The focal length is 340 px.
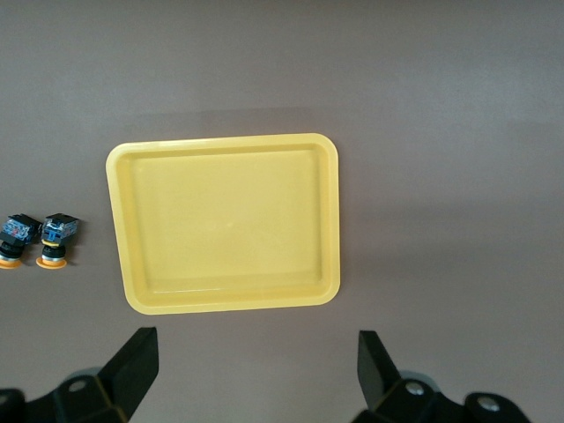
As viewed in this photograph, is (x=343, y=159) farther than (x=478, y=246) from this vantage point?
No

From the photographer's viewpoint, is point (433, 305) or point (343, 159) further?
point (433, 305)

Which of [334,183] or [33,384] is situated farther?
[33,384]

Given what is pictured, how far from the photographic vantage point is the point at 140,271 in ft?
1.766

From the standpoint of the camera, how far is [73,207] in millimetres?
524

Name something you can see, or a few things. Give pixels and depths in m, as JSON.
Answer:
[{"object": "yellow tray", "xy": [224, 222], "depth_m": 0.535}]

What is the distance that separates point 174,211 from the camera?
0.529 metres

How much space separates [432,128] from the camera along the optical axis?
1.696 feet

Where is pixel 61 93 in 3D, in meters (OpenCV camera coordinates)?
(-0.324, -0.173, 0.491)

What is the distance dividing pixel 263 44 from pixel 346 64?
0.405 ft

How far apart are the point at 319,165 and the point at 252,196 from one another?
113mm

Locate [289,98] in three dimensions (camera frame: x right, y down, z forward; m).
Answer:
(0.008, -0.169, 0.502)

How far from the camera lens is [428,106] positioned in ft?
1.675

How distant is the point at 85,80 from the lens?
489mm

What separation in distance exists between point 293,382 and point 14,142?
0.588m

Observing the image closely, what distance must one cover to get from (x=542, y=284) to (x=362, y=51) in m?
0.488

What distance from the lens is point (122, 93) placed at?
1.620 ft

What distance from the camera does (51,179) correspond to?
0.515 metres
